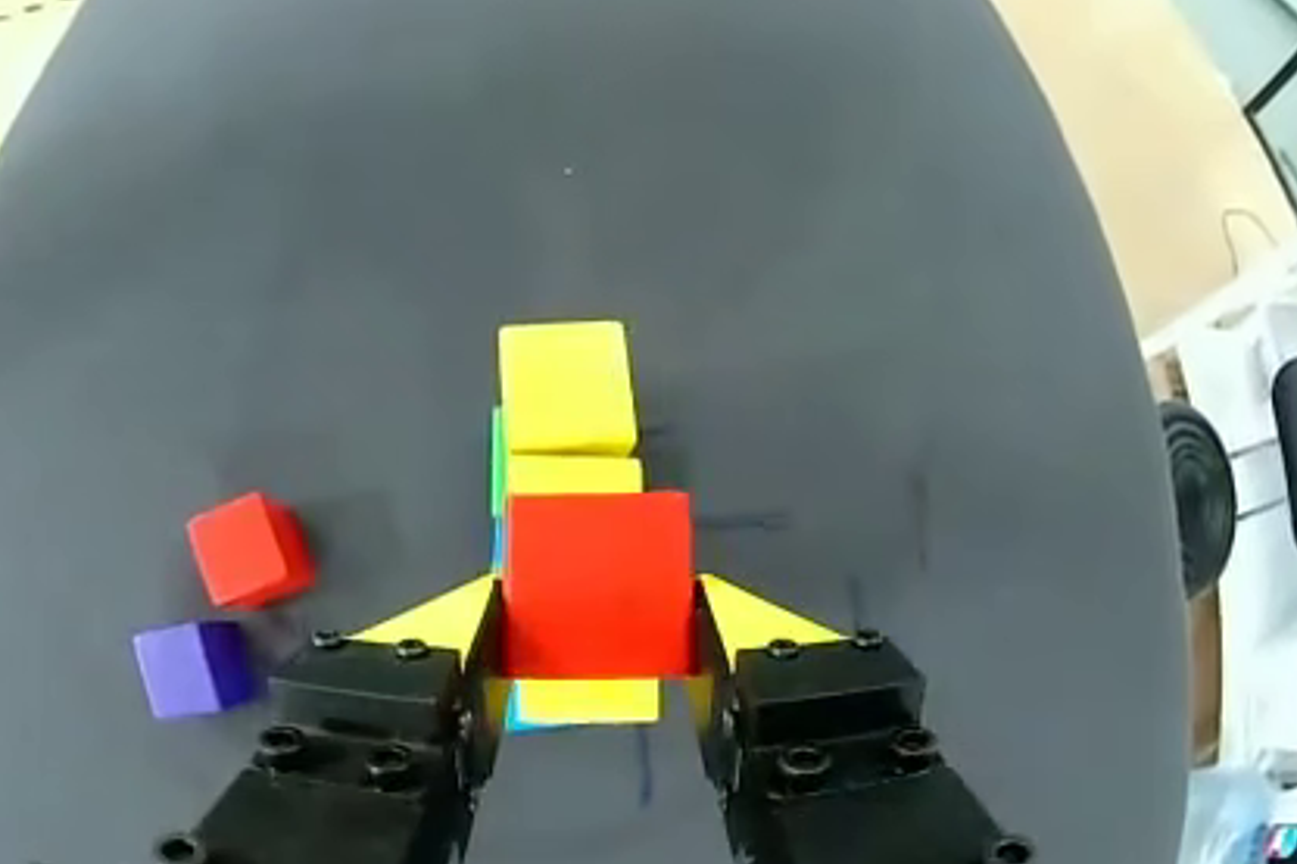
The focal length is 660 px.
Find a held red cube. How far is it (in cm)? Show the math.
Pixel: (597, 584)
Edge pixels: (503, 586), (693, 586)
Apparent span = 693 - 503 = 190 px
Actual span ≈ 3.0 cm
Depth = focal length * actual span / apparent span = 660 * 3.0 / 190 = 10.4 cm
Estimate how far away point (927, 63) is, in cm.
34.9
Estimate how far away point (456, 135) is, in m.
0.28
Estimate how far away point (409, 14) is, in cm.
31.3
